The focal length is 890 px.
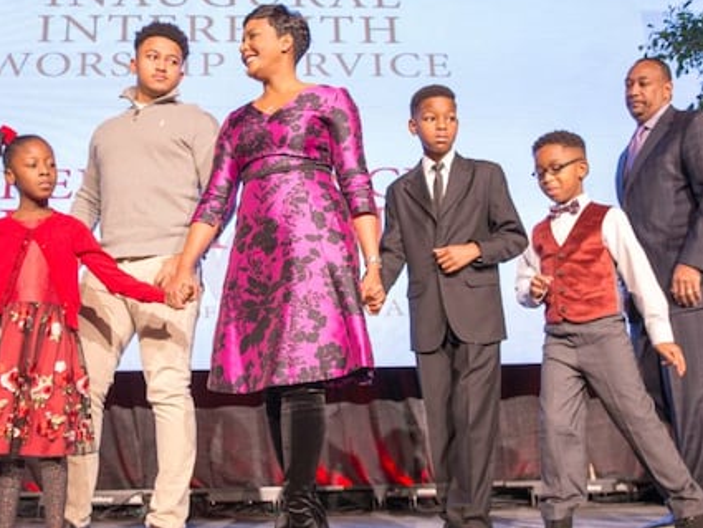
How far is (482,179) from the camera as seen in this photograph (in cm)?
234

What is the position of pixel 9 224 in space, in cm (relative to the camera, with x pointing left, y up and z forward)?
(82, 10, 211)

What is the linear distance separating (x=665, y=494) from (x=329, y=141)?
119cm

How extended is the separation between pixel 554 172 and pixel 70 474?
1.52 metres

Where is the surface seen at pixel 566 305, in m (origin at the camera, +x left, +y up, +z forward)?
(-0.55, -0.11, 2.31)

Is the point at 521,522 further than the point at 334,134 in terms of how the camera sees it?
Yes

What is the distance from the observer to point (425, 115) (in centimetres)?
231

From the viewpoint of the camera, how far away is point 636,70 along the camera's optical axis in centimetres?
271

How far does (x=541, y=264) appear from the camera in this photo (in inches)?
94.8

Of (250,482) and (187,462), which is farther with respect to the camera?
(250,482)

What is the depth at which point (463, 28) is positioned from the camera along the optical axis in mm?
4042

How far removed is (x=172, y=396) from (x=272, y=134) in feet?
2.69

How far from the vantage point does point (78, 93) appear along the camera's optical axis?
3688mm

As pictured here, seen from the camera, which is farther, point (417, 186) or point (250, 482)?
point (250, 482)

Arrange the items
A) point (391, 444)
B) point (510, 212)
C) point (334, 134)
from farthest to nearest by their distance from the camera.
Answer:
point (391, 444) → point (510, 212) → point (334, 134)

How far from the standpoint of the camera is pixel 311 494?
185 cm

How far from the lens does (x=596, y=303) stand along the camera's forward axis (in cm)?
229

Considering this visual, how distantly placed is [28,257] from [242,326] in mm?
579

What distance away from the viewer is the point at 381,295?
1.89 metres

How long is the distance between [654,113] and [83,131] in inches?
86.8

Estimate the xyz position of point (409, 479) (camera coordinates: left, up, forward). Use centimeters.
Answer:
(-25, -93, 387)

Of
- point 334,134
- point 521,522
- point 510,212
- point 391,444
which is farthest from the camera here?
point 391,444

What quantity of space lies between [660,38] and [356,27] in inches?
50.0
